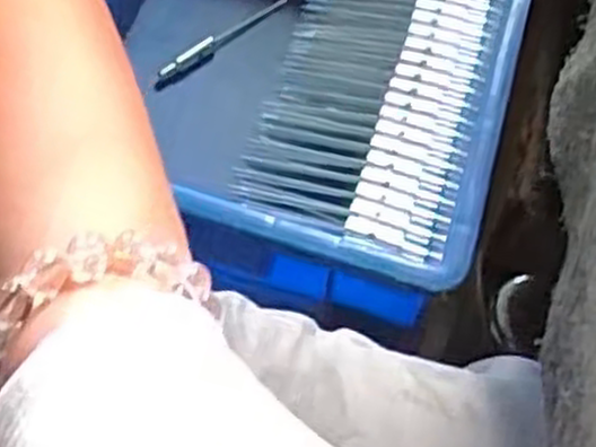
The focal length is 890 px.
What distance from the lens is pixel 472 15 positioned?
0.62 meters

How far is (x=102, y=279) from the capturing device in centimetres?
18.2

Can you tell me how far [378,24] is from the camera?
630 millimetres

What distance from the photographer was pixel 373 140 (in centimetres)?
57.0

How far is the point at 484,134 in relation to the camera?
1.572 feet

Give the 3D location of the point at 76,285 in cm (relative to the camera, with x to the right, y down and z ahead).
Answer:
(-4.5, 1.2, 18.1)

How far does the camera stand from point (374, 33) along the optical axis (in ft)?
2.05

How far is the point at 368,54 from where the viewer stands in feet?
2.01

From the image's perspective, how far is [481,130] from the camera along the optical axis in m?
0.48

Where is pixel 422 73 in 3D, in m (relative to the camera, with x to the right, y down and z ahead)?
(0.084, -0.102, 0.594)

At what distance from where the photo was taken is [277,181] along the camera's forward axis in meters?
0.57

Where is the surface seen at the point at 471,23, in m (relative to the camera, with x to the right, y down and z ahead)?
(0.122, -0.143, 0.621)
